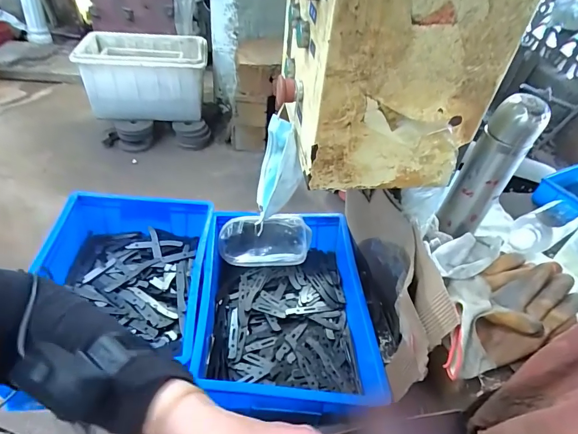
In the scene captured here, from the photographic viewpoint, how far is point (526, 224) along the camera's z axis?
1.938 feet

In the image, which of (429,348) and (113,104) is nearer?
(429,348)

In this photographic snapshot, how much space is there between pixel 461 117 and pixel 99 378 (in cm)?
43.3

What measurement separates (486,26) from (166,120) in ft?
6.568

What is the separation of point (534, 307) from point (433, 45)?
353 mm

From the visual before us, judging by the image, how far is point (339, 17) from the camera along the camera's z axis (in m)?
0.340

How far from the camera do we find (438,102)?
0.410 meters

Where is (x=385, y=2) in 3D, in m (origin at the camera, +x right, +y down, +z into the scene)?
(0.086, -0.192, 0.334)

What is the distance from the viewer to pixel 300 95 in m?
0.487

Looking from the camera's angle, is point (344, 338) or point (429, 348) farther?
point (344, 338)

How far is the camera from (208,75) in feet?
8.506

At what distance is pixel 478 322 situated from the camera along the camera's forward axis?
475 millimetres

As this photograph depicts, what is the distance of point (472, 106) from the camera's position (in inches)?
16.56

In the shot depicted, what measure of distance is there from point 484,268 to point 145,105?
1.877 meters

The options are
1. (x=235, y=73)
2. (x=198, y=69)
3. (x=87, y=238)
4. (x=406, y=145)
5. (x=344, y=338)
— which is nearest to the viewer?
(x=406, y=145)

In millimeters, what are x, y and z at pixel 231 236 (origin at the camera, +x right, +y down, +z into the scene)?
(-125, 43, 805)

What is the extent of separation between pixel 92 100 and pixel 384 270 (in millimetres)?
2034

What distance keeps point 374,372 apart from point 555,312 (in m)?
0.309

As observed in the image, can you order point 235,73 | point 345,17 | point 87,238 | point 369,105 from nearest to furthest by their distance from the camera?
point 345,17
point 369,105
point 87,238
point 235,73

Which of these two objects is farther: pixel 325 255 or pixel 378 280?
pixel 325 255

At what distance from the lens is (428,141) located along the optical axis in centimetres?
44.2

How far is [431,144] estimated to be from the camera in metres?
0.447

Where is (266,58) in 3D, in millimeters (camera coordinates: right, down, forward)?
(-138, -955, 2241)
